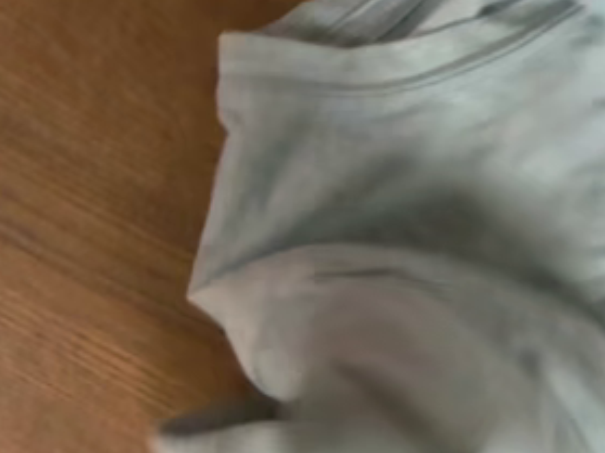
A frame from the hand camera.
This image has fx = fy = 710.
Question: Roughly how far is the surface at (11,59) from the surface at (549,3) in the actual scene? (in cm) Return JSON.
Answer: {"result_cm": 16.6}

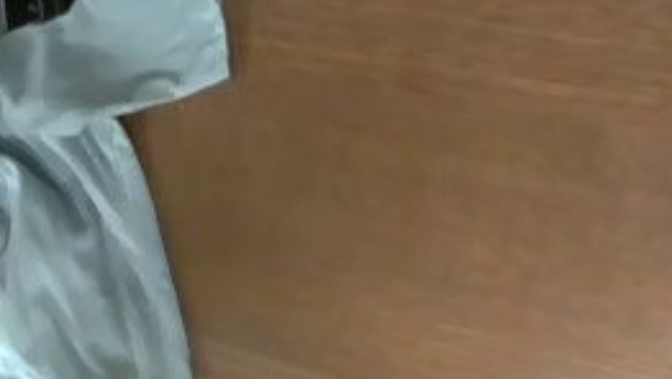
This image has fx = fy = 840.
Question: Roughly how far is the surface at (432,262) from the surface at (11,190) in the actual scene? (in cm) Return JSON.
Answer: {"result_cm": 21.4}

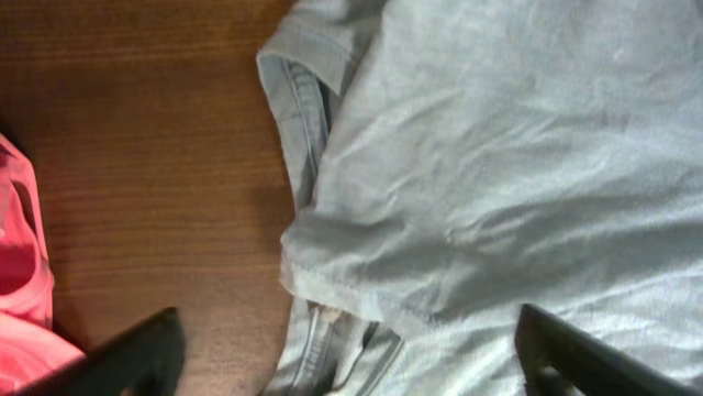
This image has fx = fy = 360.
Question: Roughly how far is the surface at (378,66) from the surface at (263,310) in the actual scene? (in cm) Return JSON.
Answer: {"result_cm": 12.7}

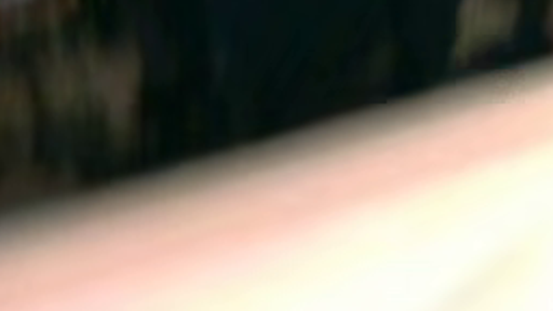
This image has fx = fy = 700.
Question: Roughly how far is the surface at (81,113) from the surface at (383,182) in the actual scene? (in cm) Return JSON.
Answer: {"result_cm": 160.3}

